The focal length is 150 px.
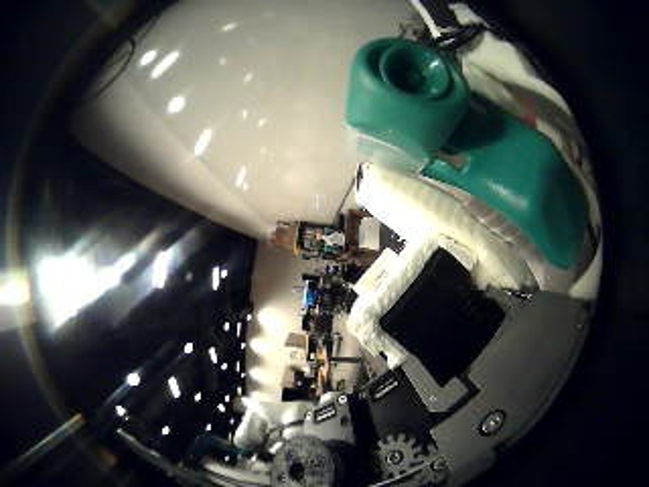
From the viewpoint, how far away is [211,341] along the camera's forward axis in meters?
3.504

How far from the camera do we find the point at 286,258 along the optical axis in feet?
19.349

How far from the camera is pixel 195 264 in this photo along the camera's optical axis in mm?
3188

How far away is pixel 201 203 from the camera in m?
2.501

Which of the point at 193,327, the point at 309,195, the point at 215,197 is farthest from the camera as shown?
the point at 193,327

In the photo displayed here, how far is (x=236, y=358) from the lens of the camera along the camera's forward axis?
15.020ft

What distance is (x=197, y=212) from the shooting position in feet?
9.811

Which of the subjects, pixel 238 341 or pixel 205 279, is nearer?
pixel 205 279

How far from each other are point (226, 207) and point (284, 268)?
3.621m

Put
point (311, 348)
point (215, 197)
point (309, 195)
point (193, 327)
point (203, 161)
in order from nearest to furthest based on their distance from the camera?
point (203, 161)
point (309, 195)
point (215, 197)
point (193, 327)
point (311, 348)

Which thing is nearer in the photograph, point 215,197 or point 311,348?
point 215,197

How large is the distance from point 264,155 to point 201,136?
49.8 cm

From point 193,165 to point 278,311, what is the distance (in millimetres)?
5413

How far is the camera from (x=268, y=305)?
5522 mm

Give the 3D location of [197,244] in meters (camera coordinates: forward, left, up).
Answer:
(3.234, 3.125, -0.110)

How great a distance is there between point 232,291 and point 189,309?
1826 millimetres

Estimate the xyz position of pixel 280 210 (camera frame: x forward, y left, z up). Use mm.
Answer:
(2129, 584, 424)

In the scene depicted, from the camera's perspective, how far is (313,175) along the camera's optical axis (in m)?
1.233

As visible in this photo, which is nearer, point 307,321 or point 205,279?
point 205,279

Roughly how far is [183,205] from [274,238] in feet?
7.939

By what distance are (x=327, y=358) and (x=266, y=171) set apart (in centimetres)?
276.9

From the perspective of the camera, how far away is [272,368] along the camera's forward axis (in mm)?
4857

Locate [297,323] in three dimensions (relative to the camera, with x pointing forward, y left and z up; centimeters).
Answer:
(526.0, 92.8, -307.2)
